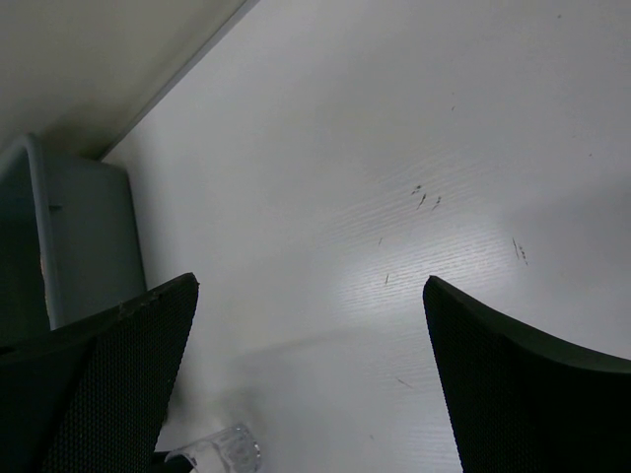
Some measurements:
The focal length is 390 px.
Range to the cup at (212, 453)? Around 17.5 inches.
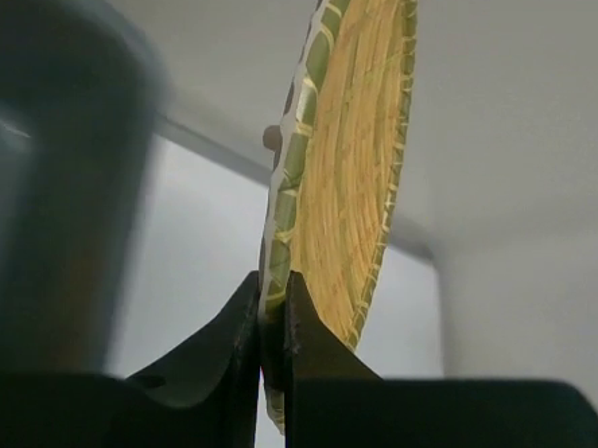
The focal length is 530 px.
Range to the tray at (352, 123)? Around 6.7 inches.
